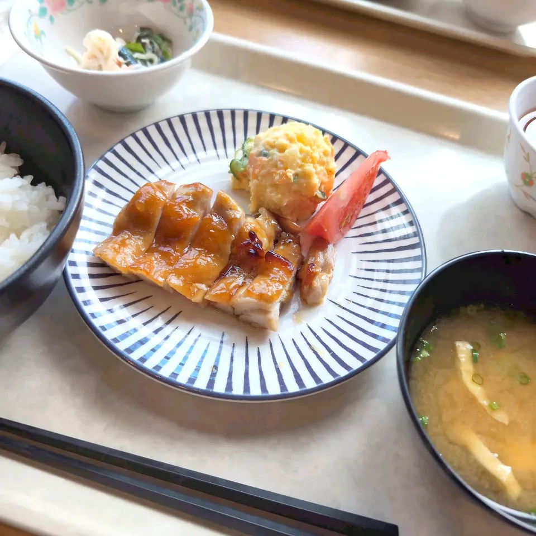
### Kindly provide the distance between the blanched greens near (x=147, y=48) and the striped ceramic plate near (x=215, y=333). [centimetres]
Just about 23.4 centimetres.

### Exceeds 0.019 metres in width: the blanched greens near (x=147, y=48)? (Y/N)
Y

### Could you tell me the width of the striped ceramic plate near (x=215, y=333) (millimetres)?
I'd say 198 millimetres.

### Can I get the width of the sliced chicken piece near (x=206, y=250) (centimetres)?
That'd be about 2.4 centimetres.

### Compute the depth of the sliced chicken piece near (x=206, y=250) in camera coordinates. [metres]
The depth is 0.439 metres.

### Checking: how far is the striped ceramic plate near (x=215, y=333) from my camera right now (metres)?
I'd say 0.420 metres.

